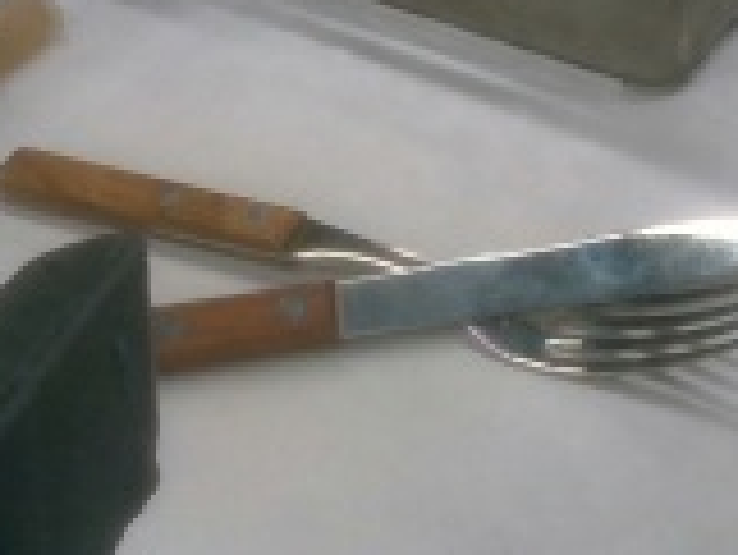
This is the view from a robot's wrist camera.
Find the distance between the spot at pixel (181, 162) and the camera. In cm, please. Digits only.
28
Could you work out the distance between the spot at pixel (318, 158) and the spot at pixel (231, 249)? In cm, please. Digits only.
4
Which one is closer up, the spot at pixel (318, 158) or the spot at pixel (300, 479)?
spot at pixel (300, 479)
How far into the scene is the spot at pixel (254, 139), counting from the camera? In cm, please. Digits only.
28
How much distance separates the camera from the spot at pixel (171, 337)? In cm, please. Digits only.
22
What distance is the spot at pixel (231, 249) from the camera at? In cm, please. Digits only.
25
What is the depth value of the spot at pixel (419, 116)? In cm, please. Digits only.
27
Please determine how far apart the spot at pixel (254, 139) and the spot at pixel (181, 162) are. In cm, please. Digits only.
2
